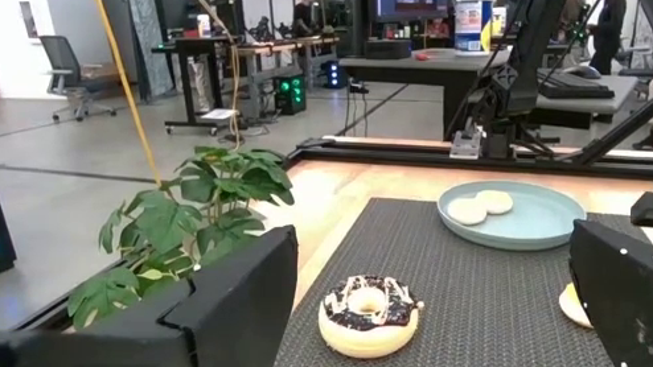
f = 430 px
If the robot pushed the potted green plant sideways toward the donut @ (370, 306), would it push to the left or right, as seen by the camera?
right

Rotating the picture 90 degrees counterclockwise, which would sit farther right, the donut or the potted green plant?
the donut

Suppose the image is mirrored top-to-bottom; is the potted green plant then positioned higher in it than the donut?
no

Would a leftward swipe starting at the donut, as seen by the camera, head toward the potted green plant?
yes

